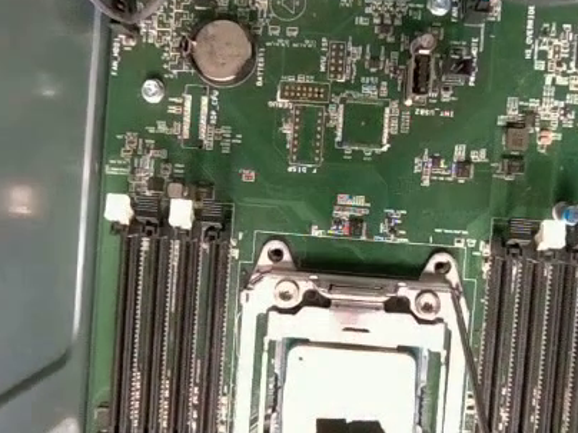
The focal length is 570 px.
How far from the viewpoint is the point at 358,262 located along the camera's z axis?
7.50 inches

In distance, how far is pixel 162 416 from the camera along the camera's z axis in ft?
0.647

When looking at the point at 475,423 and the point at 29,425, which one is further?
the point at 475,423

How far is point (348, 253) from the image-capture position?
191 millimetres

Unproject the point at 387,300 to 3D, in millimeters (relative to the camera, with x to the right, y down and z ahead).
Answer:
(32, 28, 186)

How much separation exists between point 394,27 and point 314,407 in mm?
129

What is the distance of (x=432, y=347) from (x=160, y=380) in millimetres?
92

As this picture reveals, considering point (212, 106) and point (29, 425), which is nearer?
point (29, 425)

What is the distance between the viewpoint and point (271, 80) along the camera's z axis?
0.191 metres

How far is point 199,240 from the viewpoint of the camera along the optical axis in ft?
0.622

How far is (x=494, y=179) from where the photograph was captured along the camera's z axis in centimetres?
18.6

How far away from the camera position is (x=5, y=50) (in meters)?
0.141

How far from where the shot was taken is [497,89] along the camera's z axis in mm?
185

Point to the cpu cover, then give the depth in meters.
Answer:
[342,300], 0.186 meters

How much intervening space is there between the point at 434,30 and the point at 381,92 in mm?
27

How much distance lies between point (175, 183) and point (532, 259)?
120mm

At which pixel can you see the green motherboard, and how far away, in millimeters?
(349, 153), 189 millimeters

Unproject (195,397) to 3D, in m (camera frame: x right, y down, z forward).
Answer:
(-0.032, 0.062, 0.195)
